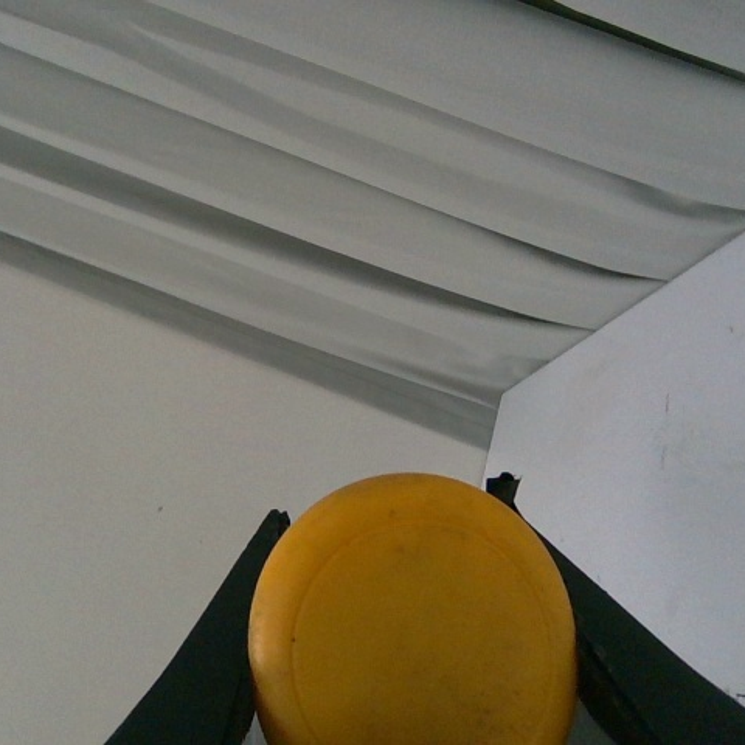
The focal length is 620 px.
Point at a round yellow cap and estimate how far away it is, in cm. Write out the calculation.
Pixel: (413, 613)
Opposite edges: (250, 609), (570, 609)
Apparent size = 570 − 250 = 320 px
Actual size ≈ 3.7 cm
Depth = focal length × actual size ÷ apparent size = 620 × 3.7 ÷ 320 = 7.2 cm
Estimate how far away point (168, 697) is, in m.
0.06
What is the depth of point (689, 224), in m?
0.53
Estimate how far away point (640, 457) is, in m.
0.57
